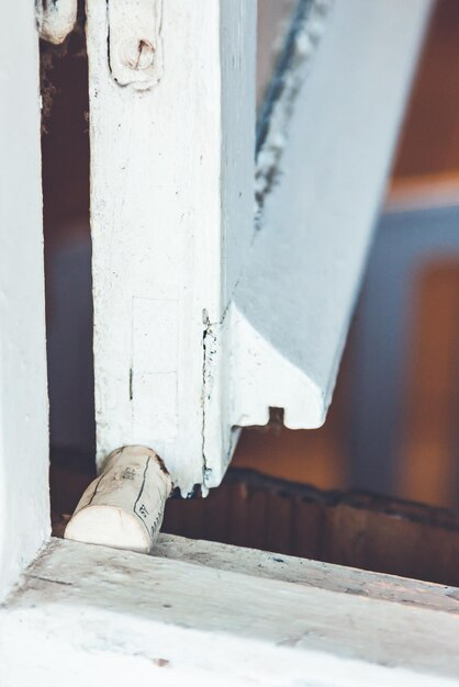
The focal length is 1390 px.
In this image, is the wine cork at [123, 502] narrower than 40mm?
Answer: Yes
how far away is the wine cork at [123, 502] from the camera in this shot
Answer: 40.4cm
